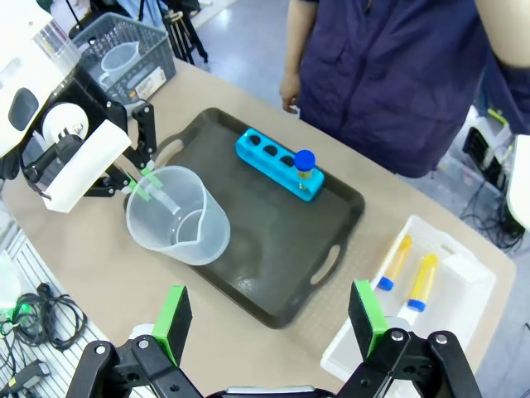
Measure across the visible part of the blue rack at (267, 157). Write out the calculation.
Actual size ≈ 17.4 cm
Edge pixels: (240, 137), (318, 190)
Apparent size = √((318 - 240)² + (190 - 137)²) = 94 px
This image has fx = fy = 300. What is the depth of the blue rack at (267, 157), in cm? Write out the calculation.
Depth = focal length × actual size / apparent size = 300 × 17.4 / 94 = 55.5 cm
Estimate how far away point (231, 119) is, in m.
0.602
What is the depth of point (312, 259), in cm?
52.2
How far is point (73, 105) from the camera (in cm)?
18.8
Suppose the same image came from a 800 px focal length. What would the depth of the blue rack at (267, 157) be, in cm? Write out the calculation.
Depth = focal length × actual size / apparent size = 800 × 17.4 / 94 = 148.1 cm
